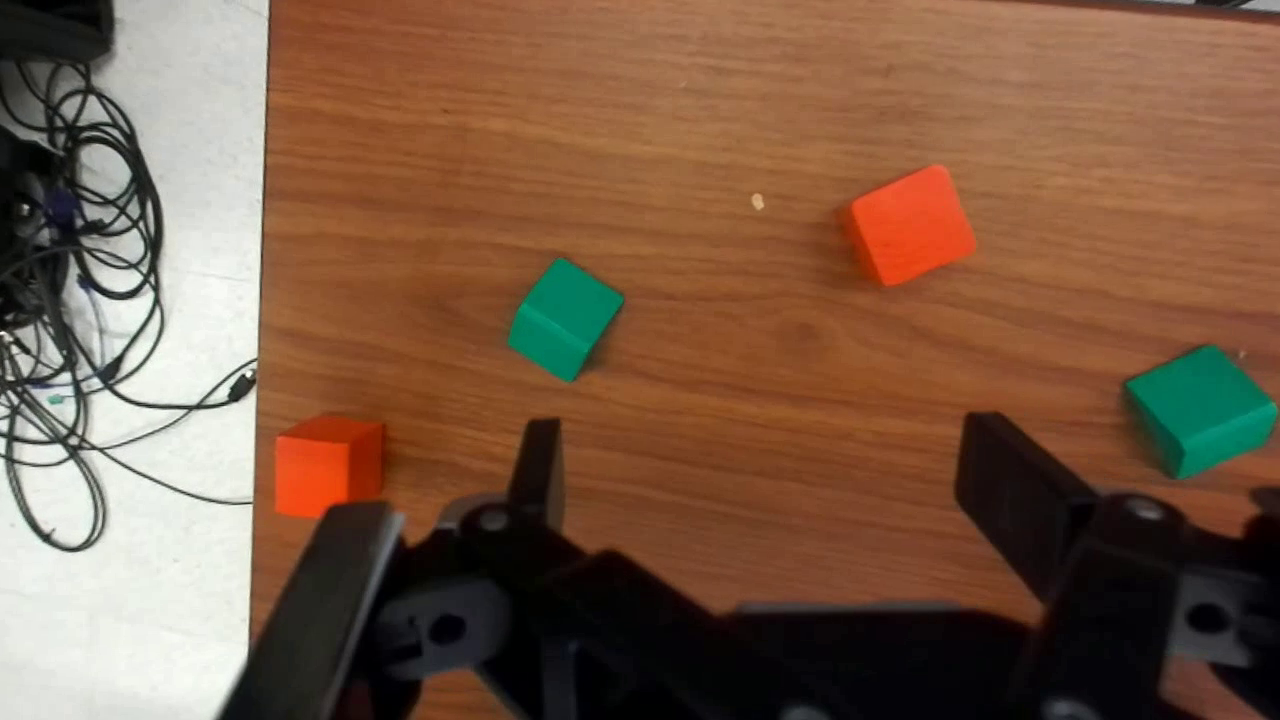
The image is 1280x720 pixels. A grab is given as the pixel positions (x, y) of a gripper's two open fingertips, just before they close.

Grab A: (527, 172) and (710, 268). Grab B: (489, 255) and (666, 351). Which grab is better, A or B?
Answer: B

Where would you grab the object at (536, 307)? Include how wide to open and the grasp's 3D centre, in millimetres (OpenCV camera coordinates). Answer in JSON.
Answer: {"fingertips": [[508, 281], [626, 357]], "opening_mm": 52, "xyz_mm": [-27, -15, 269]}

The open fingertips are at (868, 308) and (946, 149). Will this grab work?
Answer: Yes

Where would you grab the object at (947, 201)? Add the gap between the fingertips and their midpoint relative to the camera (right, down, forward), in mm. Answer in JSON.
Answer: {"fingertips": [[821, 262], [973, 192]], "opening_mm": 52, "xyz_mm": [85, -44, 244]}

